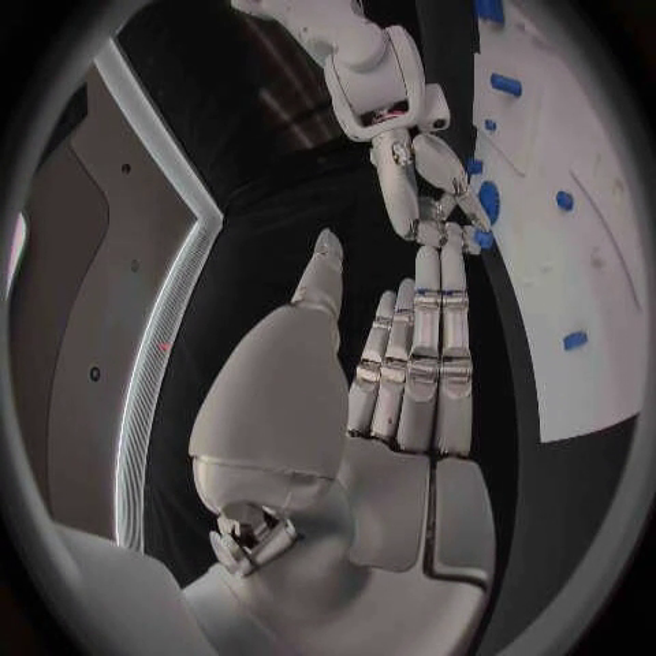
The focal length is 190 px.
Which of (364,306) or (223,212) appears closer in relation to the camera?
(364,306)

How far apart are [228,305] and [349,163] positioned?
3.854 ft

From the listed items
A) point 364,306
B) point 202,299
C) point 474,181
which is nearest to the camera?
point 474,181

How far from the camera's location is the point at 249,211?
138.9 cm

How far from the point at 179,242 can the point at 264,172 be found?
819mm

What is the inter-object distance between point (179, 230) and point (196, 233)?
14.9 cm

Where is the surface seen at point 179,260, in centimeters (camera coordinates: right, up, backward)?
(-115.1, 42.6, -108.6)

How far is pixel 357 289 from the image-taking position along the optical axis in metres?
0.821

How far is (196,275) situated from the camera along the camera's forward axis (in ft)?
4.022

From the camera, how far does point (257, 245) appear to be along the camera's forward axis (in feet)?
3.819

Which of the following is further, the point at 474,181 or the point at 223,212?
the point at 223,212

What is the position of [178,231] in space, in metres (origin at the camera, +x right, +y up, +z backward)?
(-1.193, 0.616, -1.069)

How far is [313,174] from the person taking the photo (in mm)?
1261

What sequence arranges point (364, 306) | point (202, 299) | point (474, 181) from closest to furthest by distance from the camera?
point (474, 181)
point (364, 306)
point (202, 299)

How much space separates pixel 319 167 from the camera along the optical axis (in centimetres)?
123.5

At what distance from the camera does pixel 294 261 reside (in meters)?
1.003

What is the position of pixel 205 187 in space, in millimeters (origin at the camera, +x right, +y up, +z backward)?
(-1131, 1022, -1245)

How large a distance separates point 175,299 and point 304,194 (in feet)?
3.742

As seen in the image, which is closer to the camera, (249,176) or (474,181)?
(474,181)

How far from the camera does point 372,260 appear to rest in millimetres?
858

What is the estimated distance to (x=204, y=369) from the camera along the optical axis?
91.2cm

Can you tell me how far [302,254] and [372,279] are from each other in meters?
0.422

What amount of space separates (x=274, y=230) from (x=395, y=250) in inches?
32.12
